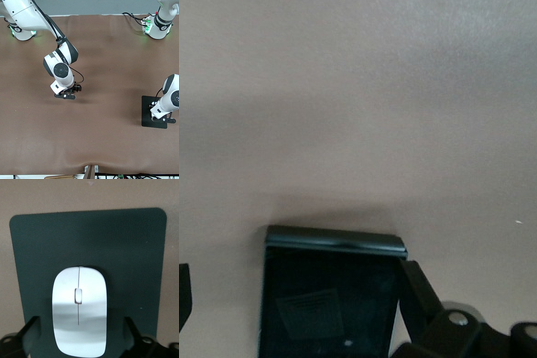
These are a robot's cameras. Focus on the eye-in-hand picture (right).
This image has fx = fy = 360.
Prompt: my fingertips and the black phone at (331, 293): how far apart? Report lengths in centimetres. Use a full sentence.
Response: The gap from the gripper tips to the black phone at (331, 293) is around 2.1 centimetres.

